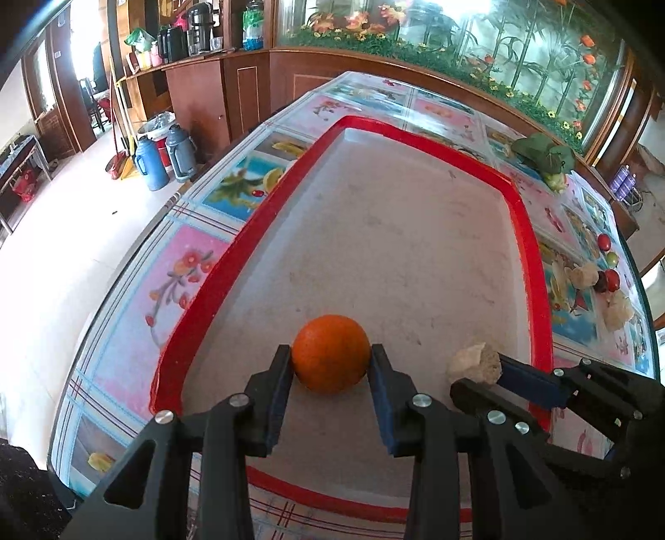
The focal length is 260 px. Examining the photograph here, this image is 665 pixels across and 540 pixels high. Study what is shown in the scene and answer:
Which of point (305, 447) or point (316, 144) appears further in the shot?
point (316, 144)

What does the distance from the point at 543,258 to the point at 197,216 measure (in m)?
0.32

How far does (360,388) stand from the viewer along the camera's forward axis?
0.12 m

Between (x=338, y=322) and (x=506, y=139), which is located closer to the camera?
(x=338, y=322)

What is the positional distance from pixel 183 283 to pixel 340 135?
0.20 meters

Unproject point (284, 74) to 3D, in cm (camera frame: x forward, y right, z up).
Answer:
(94.5, -22.3, 106.2)

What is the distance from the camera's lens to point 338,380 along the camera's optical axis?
0.10m

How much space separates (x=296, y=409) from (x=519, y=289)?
185 millimetres

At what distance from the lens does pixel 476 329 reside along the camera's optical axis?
0.482 ft

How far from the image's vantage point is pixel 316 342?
10.0cm

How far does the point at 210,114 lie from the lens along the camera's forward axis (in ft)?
3.47

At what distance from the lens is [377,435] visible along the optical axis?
111mm

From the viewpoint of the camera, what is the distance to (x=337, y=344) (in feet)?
0.33

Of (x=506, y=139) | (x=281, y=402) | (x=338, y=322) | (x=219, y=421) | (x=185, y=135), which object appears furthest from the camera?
(x=185, y=135)

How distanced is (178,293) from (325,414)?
0.359 ft

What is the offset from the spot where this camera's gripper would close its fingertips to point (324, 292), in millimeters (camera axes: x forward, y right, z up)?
(18, -3, 31)

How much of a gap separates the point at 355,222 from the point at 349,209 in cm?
1.5

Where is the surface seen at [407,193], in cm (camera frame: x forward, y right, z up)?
(20.6, 6.8, 8.1)

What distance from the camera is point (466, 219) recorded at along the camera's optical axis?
7.91 inches

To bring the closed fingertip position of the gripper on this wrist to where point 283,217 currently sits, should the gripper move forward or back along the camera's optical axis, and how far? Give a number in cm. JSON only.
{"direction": "forward", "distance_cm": 4.0}

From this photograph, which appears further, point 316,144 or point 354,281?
point 316,144

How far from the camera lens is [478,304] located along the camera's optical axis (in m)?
0.16

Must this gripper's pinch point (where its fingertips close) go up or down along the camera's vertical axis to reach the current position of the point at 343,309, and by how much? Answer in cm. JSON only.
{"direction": "up", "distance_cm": 2.2}

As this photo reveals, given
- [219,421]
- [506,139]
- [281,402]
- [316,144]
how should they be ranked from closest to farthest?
[219,421]
[281,402]
[316,144]
[506,139]

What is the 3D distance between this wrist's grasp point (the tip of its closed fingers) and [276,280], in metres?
0.05

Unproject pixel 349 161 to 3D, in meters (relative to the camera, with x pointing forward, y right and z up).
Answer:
(0.217, 0.019, 0.116)

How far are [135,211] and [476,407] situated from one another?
5.478ft
